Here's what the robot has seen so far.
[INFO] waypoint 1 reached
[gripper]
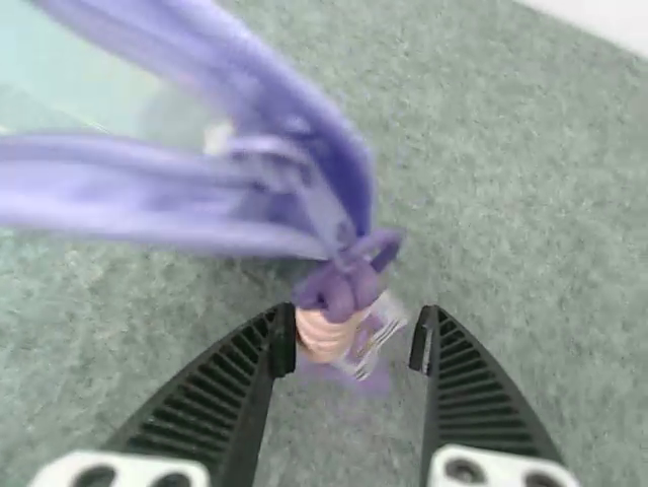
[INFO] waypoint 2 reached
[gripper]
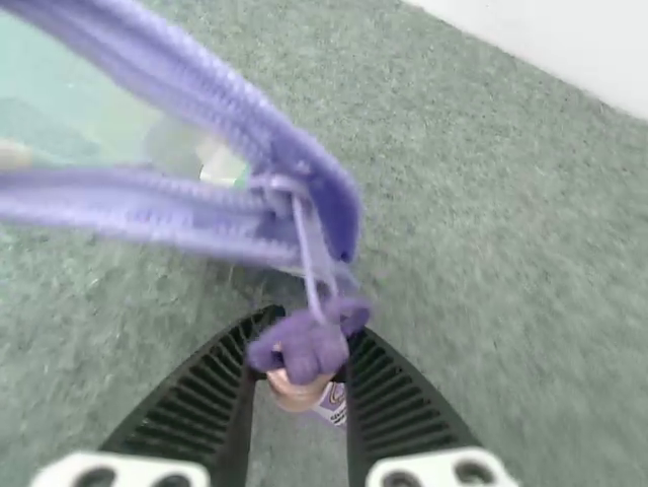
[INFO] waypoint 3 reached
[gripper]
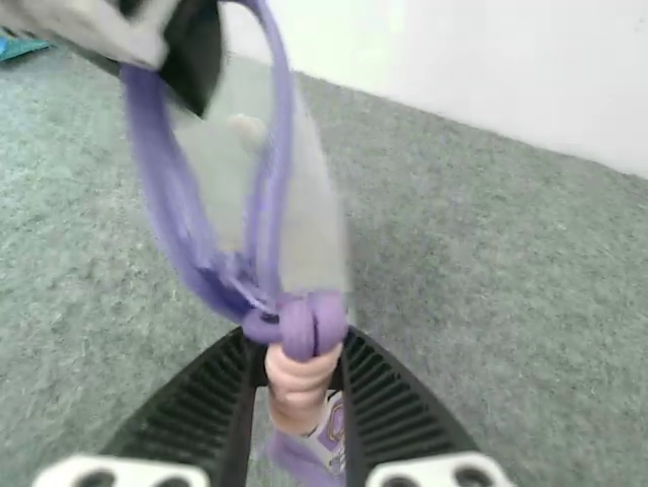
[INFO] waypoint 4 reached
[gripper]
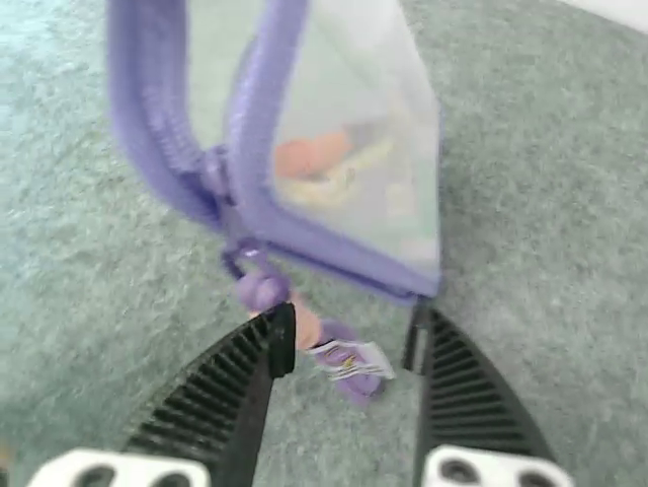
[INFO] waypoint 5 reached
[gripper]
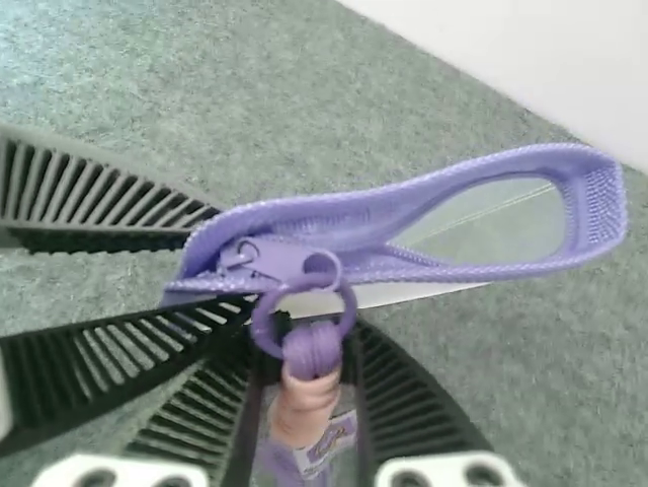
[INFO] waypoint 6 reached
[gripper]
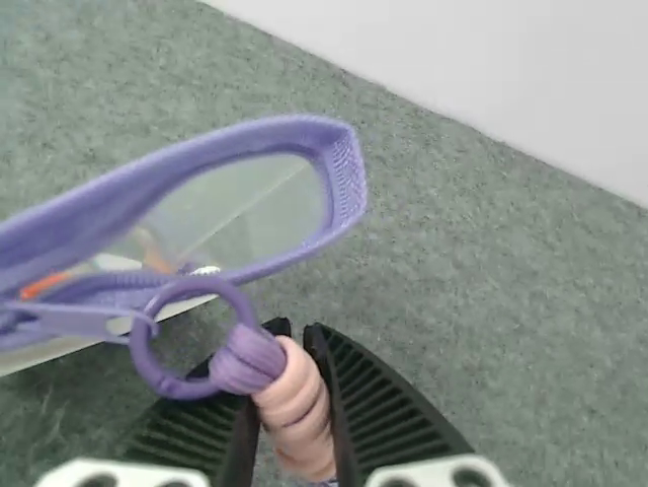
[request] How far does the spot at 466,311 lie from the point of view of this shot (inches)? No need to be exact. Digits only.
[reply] 14
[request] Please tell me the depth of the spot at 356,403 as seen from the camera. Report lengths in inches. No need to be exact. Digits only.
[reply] 4
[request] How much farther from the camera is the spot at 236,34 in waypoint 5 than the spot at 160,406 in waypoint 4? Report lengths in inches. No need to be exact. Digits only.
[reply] 14
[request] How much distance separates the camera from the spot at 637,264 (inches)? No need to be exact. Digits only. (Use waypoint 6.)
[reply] 16
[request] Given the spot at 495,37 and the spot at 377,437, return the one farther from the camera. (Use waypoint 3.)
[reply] spot at 495,37
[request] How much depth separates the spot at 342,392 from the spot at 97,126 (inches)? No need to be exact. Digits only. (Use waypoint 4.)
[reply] 4
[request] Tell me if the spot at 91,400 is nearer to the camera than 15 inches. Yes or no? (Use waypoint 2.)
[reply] Yes
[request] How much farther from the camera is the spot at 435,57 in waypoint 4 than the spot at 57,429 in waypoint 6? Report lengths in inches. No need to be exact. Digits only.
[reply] 4
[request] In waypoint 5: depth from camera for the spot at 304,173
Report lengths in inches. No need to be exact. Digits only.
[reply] 14
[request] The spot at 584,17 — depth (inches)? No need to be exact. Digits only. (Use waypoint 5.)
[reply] 14
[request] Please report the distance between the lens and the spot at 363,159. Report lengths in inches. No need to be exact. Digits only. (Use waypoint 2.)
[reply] 13
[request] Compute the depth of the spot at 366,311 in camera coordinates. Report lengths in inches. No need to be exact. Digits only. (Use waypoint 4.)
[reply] 10
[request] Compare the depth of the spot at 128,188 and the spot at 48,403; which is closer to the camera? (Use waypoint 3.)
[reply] spot at 48,403
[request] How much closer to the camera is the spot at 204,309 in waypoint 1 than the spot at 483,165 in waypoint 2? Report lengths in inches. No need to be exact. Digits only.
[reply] 3
